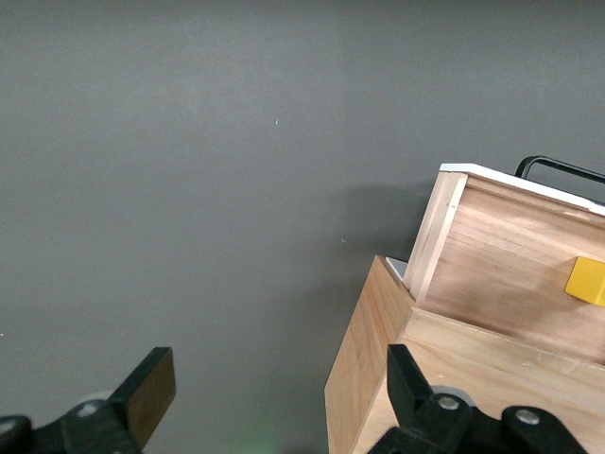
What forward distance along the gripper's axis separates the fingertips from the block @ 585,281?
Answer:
It's 10.2 inches.
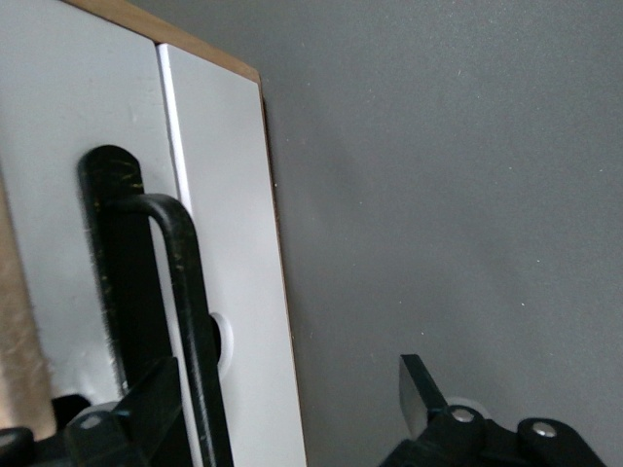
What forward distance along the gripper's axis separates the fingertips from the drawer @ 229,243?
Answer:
It's 2.9 inches.
